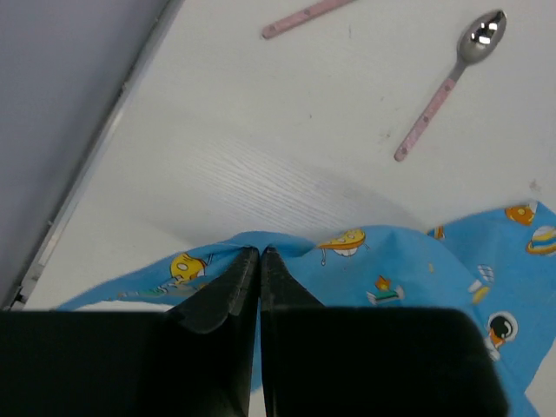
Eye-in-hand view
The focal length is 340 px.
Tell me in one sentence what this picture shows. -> A dark gripper is at a crumpled blue cloth with cartoon prints on a white surface, with a pink-handled spoon lying nearby.
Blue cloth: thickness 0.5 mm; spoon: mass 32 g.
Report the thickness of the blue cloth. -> 0.5 mm
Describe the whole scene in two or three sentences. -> A white tabletop is seen from above, with a black gripper at the bottom of the view over a blue cloth printed with colourful cartoon pictures. A metal spoon with a pink handle lies at the upper right, and part of another pink handle shows at the top edge. A grey area lies beyond the table's edge on the left.
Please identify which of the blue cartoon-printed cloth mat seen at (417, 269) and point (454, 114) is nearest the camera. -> The blue cartoon-printed cloth mat seen at (417, 269).
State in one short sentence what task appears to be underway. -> The gripper seems to be handling a blue printed cloth on a white table, perhaps to fold it or spread it out.
